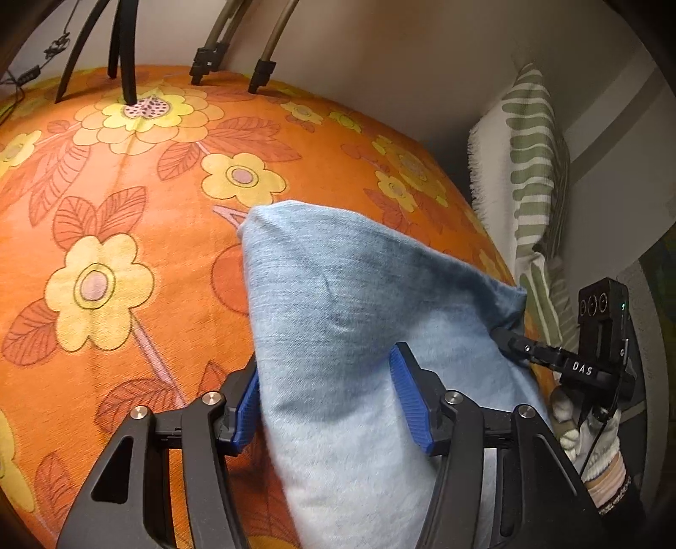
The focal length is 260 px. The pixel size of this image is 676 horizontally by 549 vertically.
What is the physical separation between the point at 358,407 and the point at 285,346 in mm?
39

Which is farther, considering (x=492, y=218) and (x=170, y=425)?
(x=492, y=218)

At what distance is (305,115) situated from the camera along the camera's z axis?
12.22 inches

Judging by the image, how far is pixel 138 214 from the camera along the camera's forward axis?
12.4cm

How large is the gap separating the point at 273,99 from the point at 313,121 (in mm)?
70

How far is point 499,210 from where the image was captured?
45.9cm

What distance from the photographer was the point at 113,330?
0.090 m

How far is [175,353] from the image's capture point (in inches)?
4.08

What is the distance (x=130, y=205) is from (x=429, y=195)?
38.2cm

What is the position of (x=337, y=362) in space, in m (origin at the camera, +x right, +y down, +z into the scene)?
(0.001, 0.031, 0.100)

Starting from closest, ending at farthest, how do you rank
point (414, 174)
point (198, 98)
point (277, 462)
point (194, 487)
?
point (194, 487), point (277, 462), point (198, 98), point (414, 174)

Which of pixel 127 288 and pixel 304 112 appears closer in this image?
pixel 127 288

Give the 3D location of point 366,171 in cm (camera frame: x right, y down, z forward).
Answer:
(4.1, -13.7, 29.7)

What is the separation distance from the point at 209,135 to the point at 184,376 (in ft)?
0.686

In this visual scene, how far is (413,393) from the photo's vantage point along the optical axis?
84 millimetres

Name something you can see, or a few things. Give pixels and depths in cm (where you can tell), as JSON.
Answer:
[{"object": "green-striped white blanket", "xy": [524, 169], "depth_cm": 40.8}, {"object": "orange flowered bedspread", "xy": [106, 203]}, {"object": "light blue denim pants", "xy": [351, 304]}]

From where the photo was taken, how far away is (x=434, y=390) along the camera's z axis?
0.081 m

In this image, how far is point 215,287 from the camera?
0.130 meters
